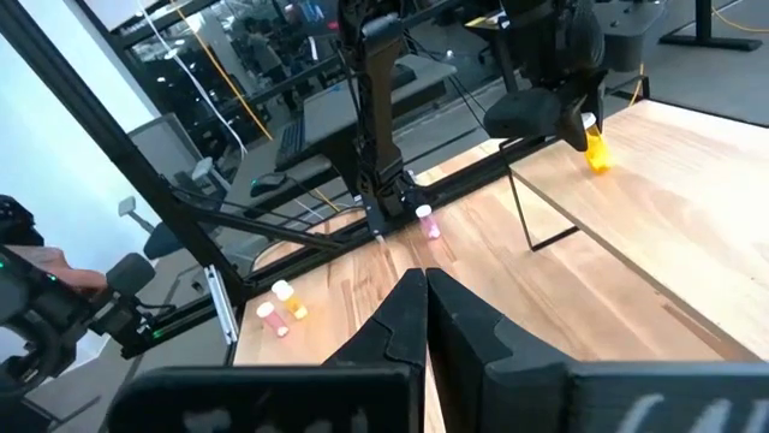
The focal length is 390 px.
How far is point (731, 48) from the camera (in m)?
2.49
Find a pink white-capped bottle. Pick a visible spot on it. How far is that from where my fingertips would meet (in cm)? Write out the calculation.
Where the fingertips would meet: at (430, 283), depth ~ 10.9 cm
Pink white-capped bottle: at (425, 217), depth ~ 71.7 cm
Forward = object depth - fingertip depth = 71.7 - 10.9 = 60.8 cm
Right of the fingertips ~ 5.1 cm
Down from the fingertips ~ -1.7 cm
Straight-line distance = sqrt(forward**2 + right**2 + down**2) = sqrt(60.8**2 + 5.1**2 + (-1.7)**2) = 61.0 cm
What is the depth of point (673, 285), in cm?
27.8
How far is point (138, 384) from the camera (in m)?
0.04
